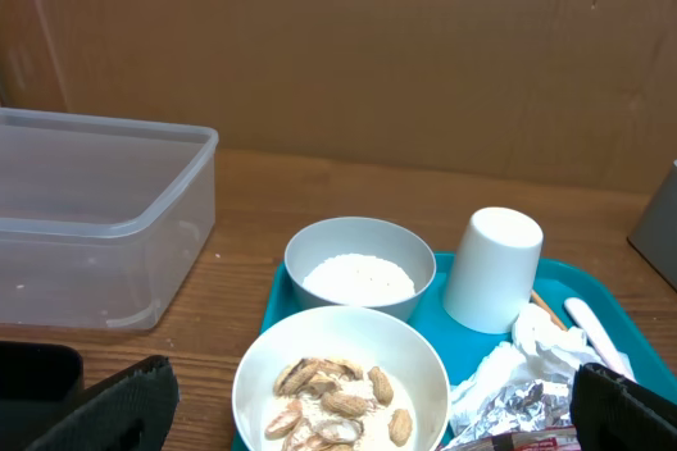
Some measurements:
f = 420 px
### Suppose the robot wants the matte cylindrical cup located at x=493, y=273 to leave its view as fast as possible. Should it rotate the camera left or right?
Left.

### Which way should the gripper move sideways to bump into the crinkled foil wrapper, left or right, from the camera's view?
Right.

